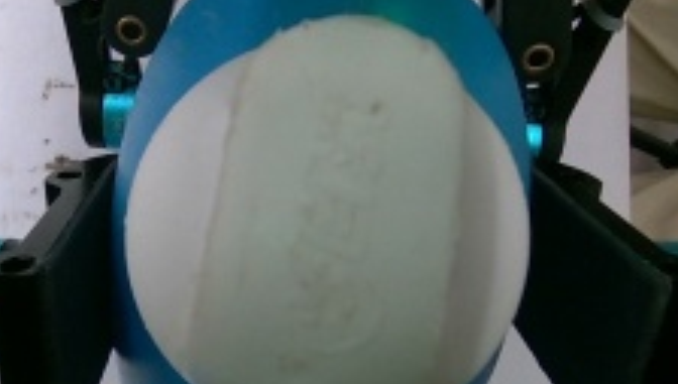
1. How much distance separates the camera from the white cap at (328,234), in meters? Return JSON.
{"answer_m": 0.066}
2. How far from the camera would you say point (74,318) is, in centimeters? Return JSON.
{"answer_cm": 7.9}
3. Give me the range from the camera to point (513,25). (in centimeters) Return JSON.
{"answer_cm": 11.4}
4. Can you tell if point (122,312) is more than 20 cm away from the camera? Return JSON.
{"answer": false}
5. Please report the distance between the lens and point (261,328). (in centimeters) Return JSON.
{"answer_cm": 6.7}
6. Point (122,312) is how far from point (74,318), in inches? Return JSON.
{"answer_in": 0.4}
